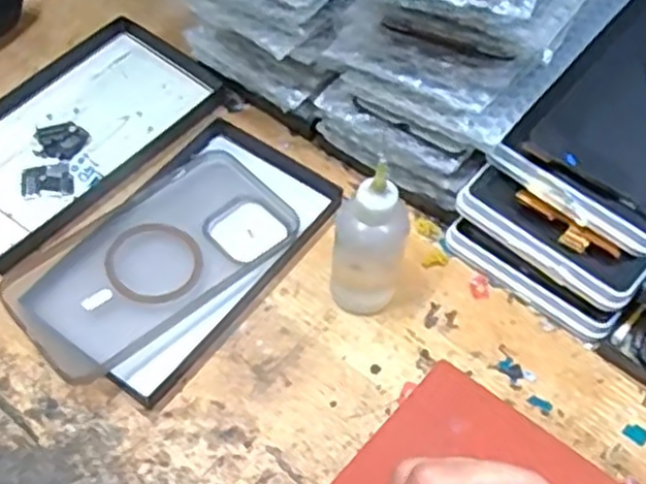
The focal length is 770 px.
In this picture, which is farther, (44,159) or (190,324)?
(44,159)

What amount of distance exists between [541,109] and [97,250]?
0.254m

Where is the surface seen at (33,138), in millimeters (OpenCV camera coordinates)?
(-186, -66, 478)

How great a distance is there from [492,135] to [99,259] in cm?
21.8

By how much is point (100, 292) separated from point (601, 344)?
269mm

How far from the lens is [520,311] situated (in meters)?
0.437

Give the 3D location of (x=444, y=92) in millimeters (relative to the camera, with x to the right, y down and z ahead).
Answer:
(58, -73, 402)

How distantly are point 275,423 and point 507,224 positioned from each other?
0.164 meters

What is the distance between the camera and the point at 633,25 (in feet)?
1.553

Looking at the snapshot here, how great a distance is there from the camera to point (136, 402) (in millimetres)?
389

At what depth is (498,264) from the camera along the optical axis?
1.465 ft

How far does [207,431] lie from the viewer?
1.260 ft

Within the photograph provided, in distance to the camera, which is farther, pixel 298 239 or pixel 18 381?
pixel 298 239

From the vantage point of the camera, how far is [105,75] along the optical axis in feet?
1.685

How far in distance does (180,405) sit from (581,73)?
0.932 ft

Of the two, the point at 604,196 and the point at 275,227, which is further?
the point at 275,227

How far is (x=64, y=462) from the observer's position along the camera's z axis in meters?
0.366

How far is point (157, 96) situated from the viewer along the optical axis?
1.658 ft

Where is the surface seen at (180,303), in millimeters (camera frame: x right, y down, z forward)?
(-78, 34, 409)

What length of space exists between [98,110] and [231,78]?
0.090 m

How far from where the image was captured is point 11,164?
18.50 inches
